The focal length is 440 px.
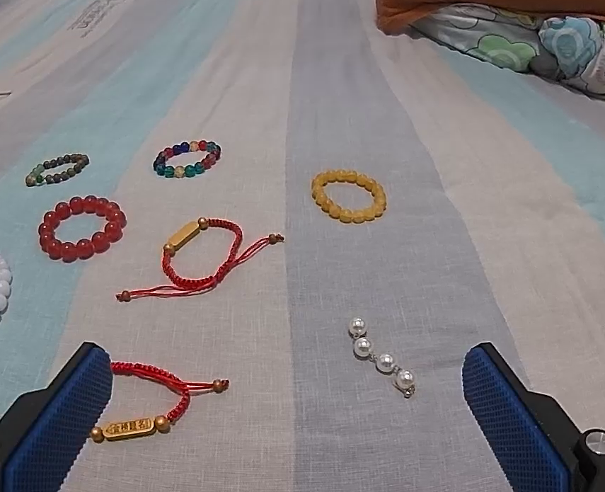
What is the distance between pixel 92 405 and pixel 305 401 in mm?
152

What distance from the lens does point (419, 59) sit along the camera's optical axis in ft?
2.405

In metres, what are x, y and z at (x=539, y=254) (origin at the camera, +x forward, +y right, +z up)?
(0.325, 0.197, -0.009)

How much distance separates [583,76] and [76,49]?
1007mm

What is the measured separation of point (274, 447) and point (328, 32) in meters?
0.811

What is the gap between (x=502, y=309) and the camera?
282 millimetres

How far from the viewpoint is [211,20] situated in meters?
0.859

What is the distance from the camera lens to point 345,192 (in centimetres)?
37.5

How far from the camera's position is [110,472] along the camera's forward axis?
18.8cm

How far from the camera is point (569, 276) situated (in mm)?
305

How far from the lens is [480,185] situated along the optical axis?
0.396 meters

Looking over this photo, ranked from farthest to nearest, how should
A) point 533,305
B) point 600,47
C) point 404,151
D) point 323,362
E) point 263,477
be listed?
point 600,47 > point 404,151 > point 533,305 > point 323,362 > point 263,477

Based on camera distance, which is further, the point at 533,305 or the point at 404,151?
the point at 404,151

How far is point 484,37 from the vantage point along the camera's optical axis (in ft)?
2.481

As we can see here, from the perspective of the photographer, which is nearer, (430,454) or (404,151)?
(430,454)

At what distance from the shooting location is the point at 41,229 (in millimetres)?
309

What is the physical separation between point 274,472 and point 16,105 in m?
0.624

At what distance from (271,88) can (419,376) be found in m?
0.456

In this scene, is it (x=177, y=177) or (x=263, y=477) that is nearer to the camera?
(x=263, y=477)

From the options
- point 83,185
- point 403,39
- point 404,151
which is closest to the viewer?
point 83,185

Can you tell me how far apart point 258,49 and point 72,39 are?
1.529 ft

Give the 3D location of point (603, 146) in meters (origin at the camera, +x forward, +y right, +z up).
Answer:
(0.488, 0.418, 0.132)

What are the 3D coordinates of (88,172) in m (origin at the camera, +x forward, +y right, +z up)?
(0.382, -0.207, 0.070)
